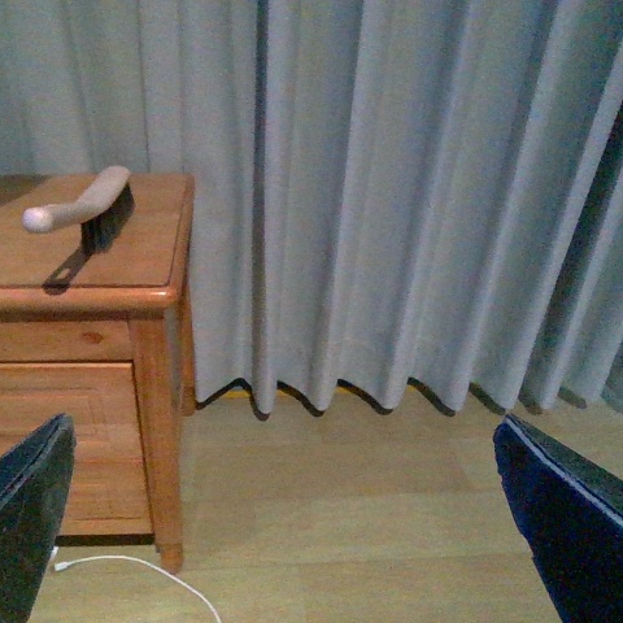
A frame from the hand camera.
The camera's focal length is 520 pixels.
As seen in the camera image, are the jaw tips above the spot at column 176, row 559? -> yes
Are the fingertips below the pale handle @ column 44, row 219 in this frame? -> yes
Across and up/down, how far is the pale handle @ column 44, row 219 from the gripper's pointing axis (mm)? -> left 179 mm / down 83 mm
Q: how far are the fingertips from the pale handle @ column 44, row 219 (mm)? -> 408 mm
